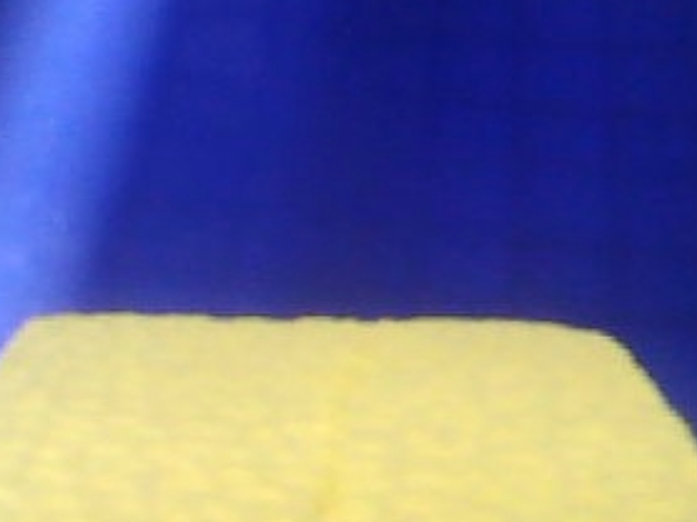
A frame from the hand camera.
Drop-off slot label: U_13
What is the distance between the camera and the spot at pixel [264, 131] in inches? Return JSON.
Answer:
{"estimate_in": 17}
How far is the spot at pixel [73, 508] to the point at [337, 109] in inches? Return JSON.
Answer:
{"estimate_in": 15}
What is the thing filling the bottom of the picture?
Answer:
A yellow, foam-like block
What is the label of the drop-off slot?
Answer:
The drop-off slot is labelled U_13.
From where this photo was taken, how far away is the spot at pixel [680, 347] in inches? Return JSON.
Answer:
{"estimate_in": 15}
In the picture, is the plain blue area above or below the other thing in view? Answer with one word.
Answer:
Above
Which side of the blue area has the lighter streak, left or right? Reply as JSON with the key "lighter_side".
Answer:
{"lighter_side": "left"}
